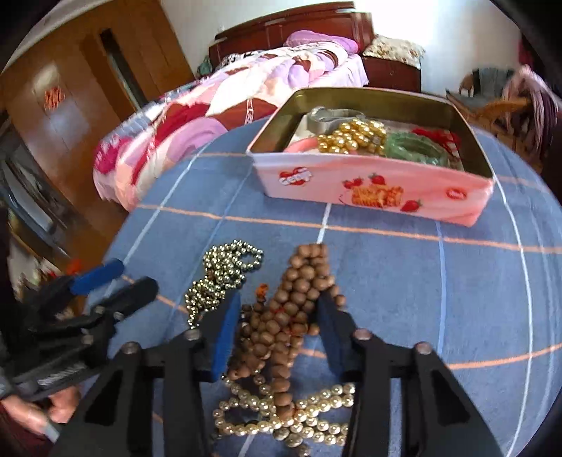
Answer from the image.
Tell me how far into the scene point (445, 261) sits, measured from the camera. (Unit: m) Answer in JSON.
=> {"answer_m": 0.112}
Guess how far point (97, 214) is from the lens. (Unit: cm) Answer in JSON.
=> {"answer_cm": 176.7}
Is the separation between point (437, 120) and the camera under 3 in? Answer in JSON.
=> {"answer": false}
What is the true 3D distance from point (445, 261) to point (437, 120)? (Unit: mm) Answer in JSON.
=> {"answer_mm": 187}
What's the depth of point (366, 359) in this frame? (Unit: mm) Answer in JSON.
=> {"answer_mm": 61}
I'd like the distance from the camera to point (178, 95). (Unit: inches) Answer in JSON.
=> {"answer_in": 40.4}
